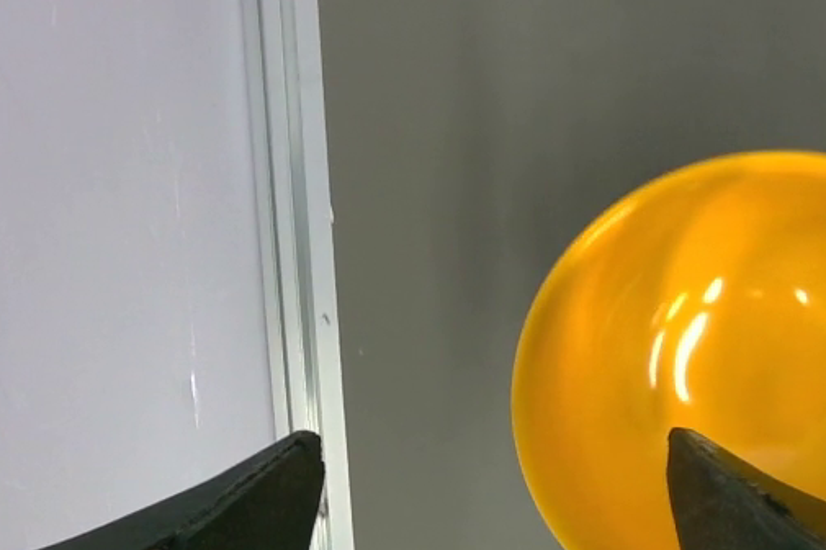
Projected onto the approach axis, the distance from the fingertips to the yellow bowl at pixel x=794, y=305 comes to 3 cm.
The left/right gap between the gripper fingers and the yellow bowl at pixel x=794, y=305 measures 8 cm right.
